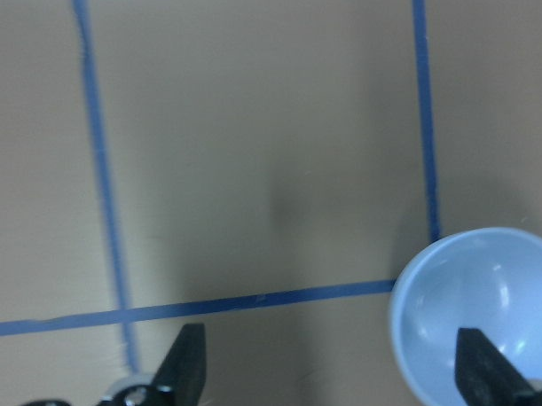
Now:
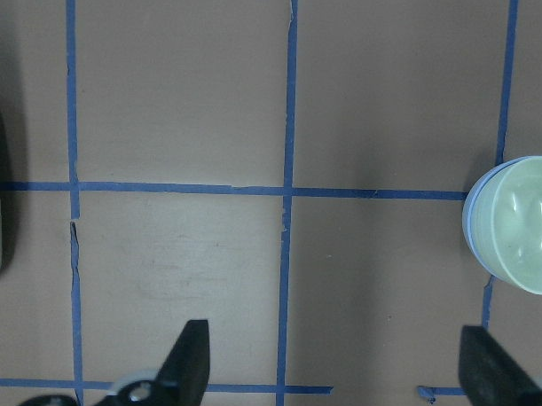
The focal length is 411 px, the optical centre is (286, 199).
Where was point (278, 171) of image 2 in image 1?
[105, 288]
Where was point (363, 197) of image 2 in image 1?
[243, 308]
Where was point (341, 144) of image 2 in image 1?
[199, 234]
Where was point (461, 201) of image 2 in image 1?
[387, 294]
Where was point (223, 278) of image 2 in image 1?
out of view
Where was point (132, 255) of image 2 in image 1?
out of view
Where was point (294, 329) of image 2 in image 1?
out of view
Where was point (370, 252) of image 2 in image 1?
[265, 387]
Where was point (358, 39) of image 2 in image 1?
[202, 79]
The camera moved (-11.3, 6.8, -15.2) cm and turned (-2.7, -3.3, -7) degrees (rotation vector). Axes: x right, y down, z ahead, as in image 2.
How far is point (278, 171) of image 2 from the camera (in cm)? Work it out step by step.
Same point in image 1: (105, 288)
Lens distortion: small
With the camera's turn undone = (105, 288) rotated by (2.7, 3.3, 7) degrees = (126, 246)
Disparity in x = 126 - 278 = -152 px
Pixels from centre = 126 - 286 = -160 px
Depth = (focal length * move right - pixels from centre * move ahead) / disparity = (411 * (-11.3) - (-160) * (-15.2)) / (-152) = (-4644.3 - 2432) / (-152) = -7076.3 / (-152) = 46.6 cm
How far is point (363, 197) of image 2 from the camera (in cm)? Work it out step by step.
Same point in image 1: (243, 308)
Lens distortion: small
With the camera's turn undone = (243, 308) rotated by (2.7, 3.3, 7) degrees = (256, 283)
Disparity in x = 256 - 363 = -107 px
Pixels from centre = 256 - 286 = -30 px
Depth = (focal length * move right - pixels from centre * move ahead) / disparity = (411 * (-11.3) - (-30) * (-15.2)) / (-107) = (-4644.3 - 456) / (-107) = -5100.3 / (-107) = 47.7 cm
